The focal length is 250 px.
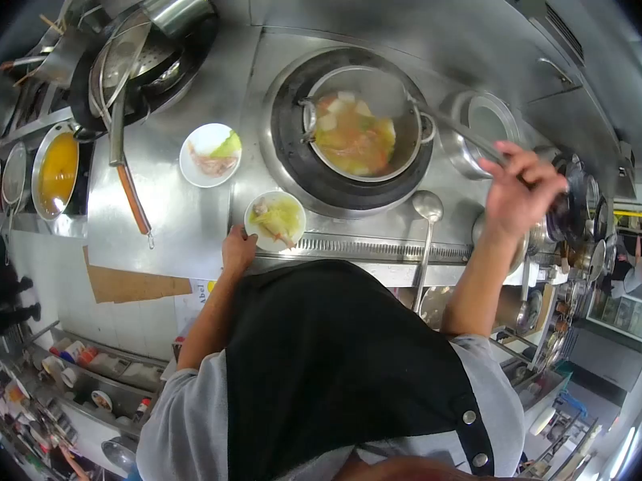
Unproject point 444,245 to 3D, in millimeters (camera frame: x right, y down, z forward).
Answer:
(485, 20, 888)

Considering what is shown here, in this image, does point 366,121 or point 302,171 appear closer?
point 302,171

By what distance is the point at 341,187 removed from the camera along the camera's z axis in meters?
0.638

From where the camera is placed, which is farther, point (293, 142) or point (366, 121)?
point (366, 121)

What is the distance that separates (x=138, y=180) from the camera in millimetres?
670

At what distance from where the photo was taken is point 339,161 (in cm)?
69.7

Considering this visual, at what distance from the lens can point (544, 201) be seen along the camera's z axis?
0.197 metres

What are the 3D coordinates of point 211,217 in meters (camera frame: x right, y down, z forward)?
(-0.307, -0.065, 0.643)

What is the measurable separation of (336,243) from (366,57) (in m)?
0.598

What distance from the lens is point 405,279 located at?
0.781 m

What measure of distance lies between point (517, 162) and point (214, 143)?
64.6cm

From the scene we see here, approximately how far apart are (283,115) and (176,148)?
37.3 centimetres

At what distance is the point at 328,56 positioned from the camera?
55.1 cm

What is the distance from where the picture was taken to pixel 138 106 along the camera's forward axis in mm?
372

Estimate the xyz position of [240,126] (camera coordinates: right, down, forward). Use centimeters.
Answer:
(-23.5, -33.3, 64.0)

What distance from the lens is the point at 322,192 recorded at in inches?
25.94

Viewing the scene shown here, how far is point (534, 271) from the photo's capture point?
904 mm

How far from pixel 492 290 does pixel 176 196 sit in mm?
795

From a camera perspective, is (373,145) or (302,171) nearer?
(302,171)

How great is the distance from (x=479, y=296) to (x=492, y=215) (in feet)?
0.441

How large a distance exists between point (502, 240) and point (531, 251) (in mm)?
1101
